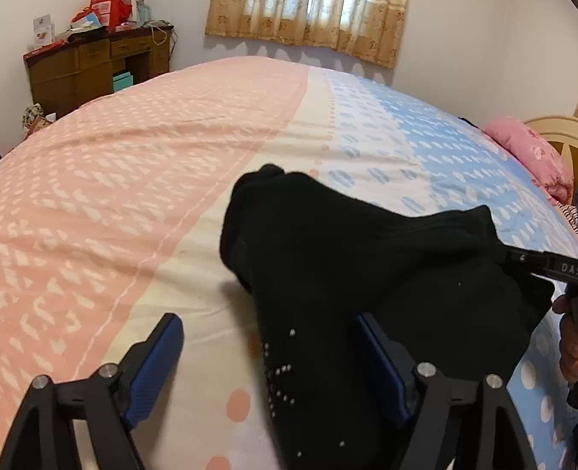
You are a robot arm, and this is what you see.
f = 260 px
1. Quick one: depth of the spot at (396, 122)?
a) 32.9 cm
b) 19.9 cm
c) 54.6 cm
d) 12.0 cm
c
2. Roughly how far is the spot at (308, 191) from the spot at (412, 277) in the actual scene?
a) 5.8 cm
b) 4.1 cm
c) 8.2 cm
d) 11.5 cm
c
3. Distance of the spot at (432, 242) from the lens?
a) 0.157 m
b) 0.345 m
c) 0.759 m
a
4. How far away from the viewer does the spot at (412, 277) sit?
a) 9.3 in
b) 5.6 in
b
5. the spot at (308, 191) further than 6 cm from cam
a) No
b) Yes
b
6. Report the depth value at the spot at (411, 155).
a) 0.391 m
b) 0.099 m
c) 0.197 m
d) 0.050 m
a
